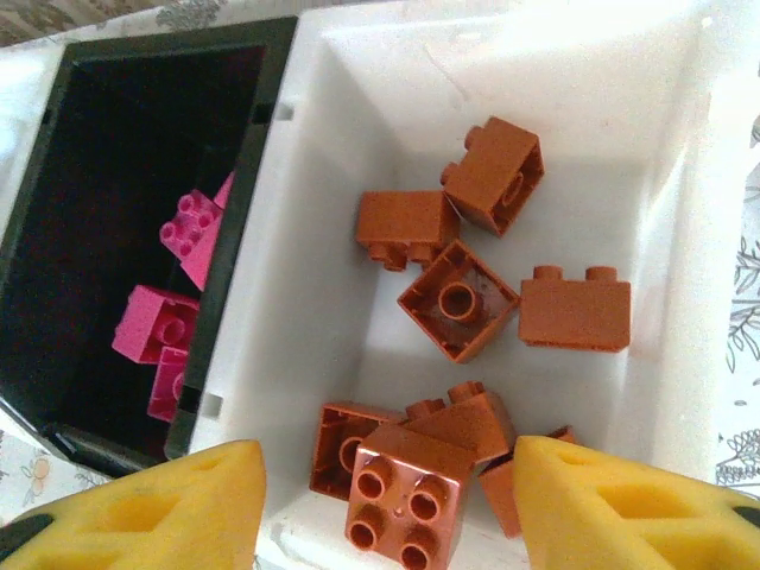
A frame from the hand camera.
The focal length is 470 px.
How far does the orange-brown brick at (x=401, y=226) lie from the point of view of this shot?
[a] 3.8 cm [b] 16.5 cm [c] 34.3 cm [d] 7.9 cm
[b]

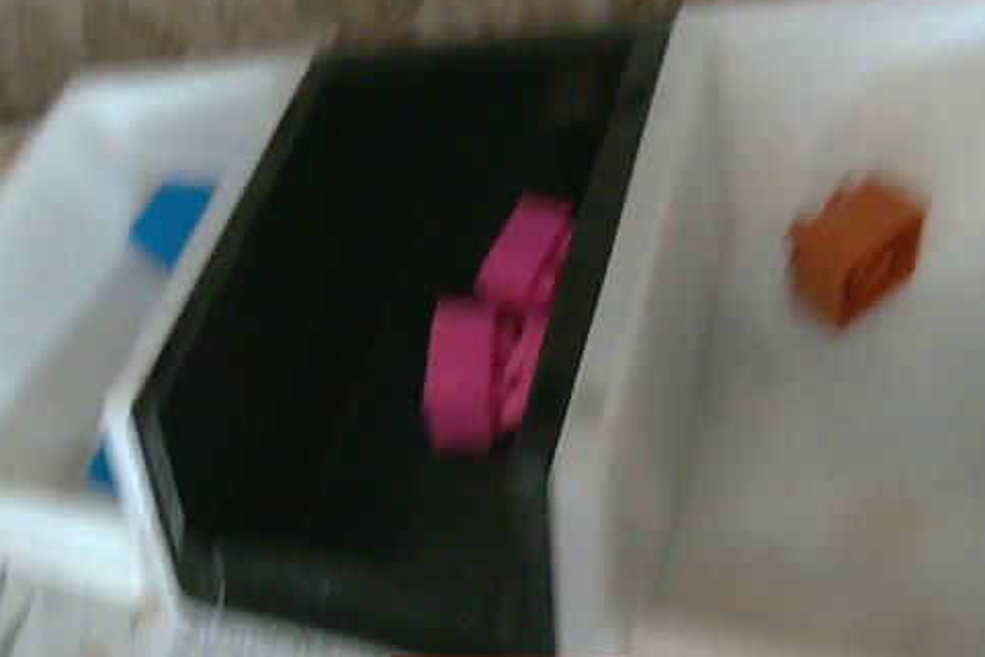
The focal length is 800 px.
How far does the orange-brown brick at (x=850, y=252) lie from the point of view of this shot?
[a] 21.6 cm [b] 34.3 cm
[a]

